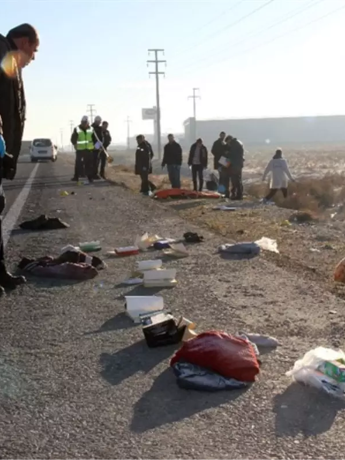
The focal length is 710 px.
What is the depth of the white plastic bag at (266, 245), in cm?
882.8
